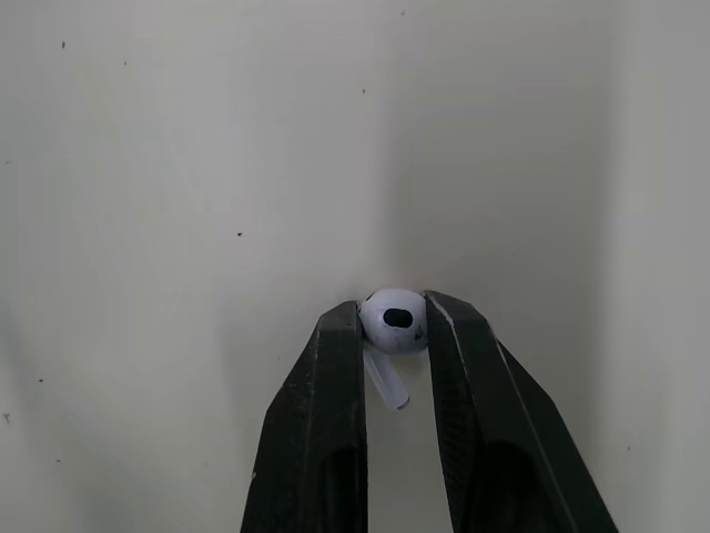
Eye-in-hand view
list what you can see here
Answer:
A white earbud, two black gripper fingers and a pale surface with small dark specks.
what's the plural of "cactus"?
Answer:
Cacti or cactuses
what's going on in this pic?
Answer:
Two black gripper fingers are around a white earbud over a plain, pale surface with a few dark specks.
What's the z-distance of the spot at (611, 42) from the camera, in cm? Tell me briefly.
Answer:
The camera is 9.0 cm from the spot at (611, 42).
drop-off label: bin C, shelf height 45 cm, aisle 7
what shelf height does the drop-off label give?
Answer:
45 cm
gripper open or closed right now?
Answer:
It's partly open, with the fingertips on either side of a white earbud.
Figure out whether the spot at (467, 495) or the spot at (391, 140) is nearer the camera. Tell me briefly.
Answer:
The spot at (467, 495) is nearer.
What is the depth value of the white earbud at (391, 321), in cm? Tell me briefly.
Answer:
Its depth is about 9.1 cm.
